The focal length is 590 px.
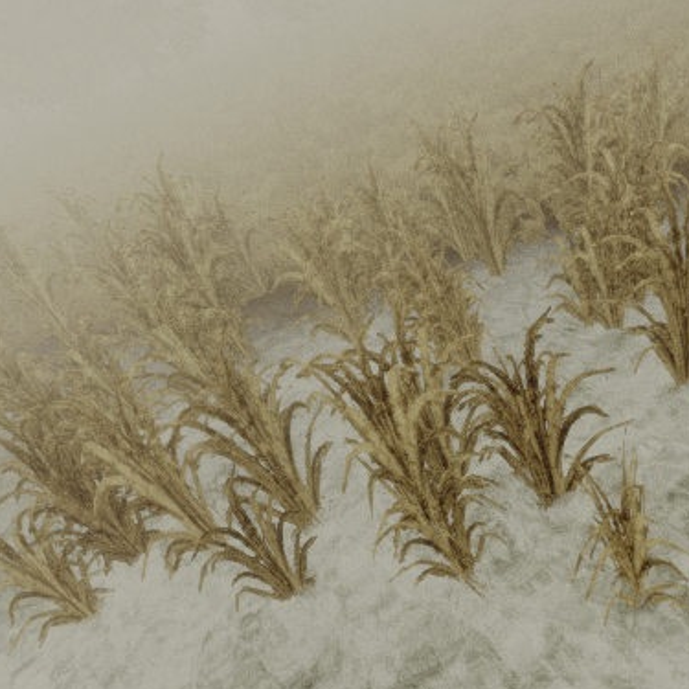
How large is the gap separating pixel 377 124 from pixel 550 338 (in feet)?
24.7

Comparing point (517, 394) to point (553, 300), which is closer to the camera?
point (517, 394)

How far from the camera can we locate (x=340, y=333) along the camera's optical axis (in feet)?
18.9

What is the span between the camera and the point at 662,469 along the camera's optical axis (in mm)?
4132

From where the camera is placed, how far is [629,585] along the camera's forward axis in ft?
11.5

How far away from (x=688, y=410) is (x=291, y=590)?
321cm

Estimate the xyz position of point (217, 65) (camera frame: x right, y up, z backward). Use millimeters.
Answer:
(-6014, 13594, -27972)

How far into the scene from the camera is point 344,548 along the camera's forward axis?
4.78 metres

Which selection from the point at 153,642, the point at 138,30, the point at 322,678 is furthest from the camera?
the point at 138,30

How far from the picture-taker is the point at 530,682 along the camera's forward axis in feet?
11.9

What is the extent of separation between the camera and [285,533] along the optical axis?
5107mm

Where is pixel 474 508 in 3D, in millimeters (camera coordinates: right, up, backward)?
(1015, -1201, -4553)

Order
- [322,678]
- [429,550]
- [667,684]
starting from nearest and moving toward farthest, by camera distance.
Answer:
1. [667,684]
2. [322,678]
3. [429,550]

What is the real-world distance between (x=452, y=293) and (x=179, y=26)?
25.8 metres

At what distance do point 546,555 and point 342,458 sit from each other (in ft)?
6.51

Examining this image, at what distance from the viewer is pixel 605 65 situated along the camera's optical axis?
984 cm

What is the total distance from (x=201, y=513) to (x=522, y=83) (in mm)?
8256

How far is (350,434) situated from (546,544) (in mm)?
2071

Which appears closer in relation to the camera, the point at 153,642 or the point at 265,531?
the point at 265,531

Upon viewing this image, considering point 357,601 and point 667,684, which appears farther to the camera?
point 357,601

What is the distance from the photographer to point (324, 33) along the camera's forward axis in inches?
966

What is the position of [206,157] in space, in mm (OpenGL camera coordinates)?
(-3169, 4499, -14025)

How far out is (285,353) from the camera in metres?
6.93
